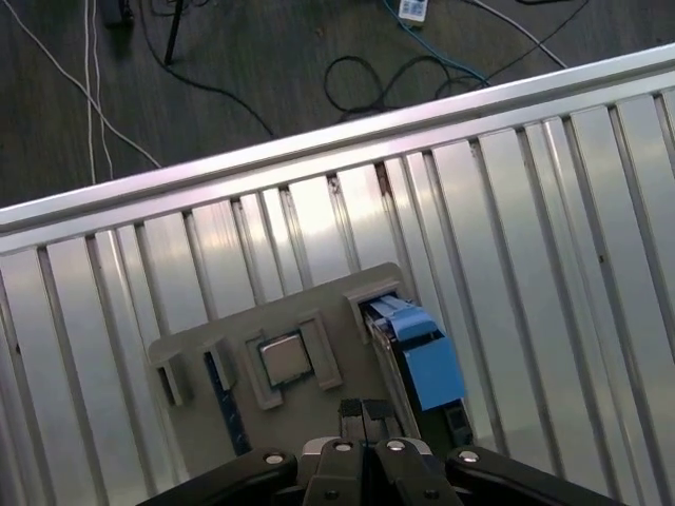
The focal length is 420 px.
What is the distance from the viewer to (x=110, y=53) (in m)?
1.181

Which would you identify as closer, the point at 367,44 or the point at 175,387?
the point at 175,387

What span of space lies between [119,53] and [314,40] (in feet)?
1.829

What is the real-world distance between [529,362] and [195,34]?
4.072ft

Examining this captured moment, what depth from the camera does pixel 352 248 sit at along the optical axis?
1.117 feet

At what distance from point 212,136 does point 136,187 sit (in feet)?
3.000

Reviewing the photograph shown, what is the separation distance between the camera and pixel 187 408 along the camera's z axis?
1.061ft

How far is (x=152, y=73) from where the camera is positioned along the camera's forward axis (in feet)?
3.875

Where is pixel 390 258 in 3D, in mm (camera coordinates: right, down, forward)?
(45, 1, 338)

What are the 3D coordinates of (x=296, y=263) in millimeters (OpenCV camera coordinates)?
(-31, 4, 339)

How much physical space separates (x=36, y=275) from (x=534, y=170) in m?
0.415

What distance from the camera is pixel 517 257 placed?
34.0 centimetres

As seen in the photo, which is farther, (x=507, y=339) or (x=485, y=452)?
(x=507, y=339)

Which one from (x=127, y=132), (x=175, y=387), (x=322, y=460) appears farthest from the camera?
(x=127, y=132)

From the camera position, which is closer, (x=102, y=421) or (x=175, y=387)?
(x=175, y=387)

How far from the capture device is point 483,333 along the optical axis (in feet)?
1.108

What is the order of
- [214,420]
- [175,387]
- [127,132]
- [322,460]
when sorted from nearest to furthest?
[322,460], [175,387], [214,420], [127,132]

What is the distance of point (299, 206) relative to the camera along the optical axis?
0.338m

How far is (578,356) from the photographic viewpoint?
0.339 m

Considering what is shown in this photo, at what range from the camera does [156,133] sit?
1181 millimetres

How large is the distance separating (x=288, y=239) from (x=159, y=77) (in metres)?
1.084

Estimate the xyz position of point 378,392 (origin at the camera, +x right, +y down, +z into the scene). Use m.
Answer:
(0.033, 0.104, 0.324)

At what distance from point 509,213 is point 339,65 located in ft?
3.280
